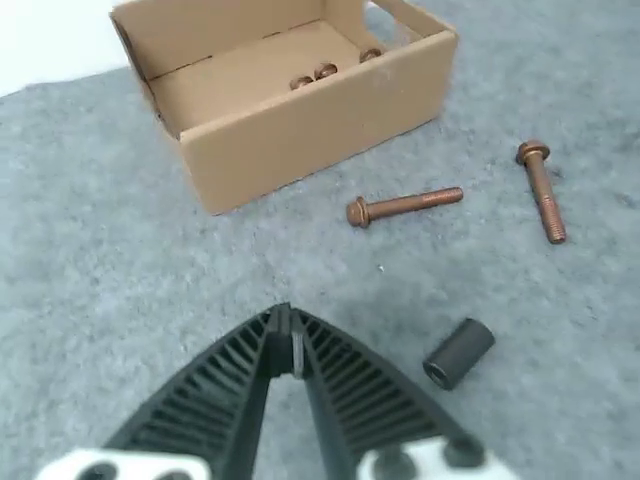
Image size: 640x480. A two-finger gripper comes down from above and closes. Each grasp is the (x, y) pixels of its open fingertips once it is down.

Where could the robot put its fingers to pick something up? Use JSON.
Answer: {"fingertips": [[515, 197], [566, 193]]}

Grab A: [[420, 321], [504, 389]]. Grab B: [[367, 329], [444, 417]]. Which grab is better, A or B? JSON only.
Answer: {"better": "A", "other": "slips"}

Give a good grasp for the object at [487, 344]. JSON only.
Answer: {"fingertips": [[426, 330], [491, 384]]}

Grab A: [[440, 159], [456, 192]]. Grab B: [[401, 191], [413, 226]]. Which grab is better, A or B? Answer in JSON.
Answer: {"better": "B", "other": "finger_hits_object"}

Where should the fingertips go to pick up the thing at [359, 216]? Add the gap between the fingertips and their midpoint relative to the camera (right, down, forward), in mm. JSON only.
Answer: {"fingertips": [[398, 190], [413, 227]], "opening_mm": 32, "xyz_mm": [56, -20, 291]}

